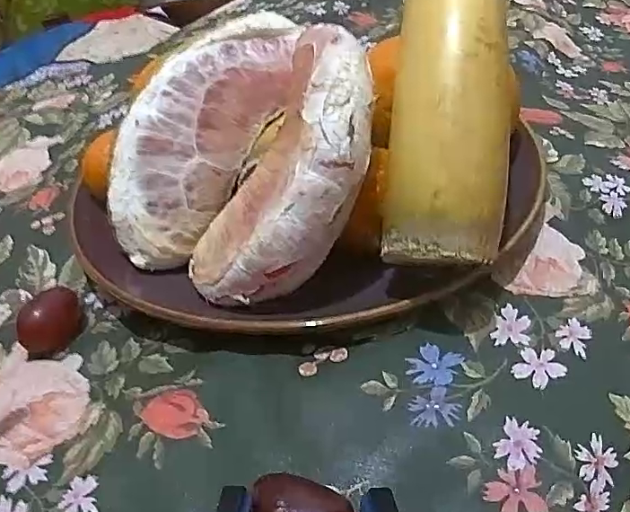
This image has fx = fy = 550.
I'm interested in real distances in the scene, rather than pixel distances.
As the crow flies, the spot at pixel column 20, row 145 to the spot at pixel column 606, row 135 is 12.7 inches.
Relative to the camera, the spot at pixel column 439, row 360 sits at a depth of 6.0 inches.
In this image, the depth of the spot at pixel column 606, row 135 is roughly 10.4 inches.
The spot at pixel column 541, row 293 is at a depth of 6.7 inches.
